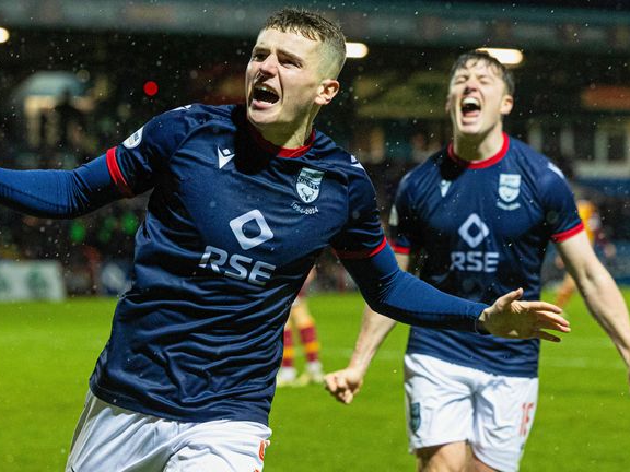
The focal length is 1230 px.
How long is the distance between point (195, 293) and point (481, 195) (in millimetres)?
2094

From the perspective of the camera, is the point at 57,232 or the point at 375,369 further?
the point at 57,232

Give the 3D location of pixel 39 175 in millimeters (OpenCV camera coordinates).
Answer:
(-805, -178, 3576)

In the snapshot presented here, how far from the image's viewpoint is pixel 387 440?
29.1 feet

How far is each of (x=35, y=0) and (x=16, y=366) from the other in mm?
13902

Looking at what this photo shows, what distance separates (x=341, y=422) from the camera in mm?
9696

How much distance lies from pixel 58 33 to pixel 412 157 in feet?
33.2

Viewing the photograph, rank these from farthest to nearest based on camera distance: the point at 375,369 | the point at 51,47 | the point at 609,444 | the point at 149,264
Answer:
the point at 51,47 → the point at 375,369 → the point at 609,444 → the point at 149,264

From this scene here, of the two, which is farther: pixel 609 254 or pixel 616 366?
pixel 609 254

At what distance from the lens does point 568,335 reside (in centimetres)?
1727

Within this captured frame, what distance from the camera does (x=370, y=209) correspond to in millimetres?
3924

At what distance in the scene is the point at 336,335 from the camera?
660 inches

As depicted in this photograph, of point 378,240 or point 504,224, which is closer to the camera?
point 378,240

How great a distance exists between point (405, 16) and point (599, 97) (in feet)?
34.0

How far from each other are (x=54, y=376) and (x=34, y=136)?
1610 centimetres

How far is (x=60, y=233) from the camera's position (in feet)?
82.3

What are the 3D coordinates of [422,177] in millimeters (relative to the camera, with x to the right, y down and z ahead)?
(479, -260, 5475)

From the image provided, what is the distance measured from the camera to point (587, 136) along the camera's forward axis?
39.3 meters

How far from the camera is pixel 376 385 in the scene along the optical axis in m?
12.1

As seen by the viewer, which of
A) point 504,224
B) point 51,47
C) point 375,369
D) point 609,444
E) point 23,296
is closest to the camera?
point 504,224

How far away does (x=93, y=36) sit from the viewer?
2816 cm

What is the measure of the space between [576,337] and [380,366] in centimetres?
444

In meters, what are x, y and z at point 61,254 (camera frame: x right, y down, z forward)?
(-5.06, 0.36, 24.42)
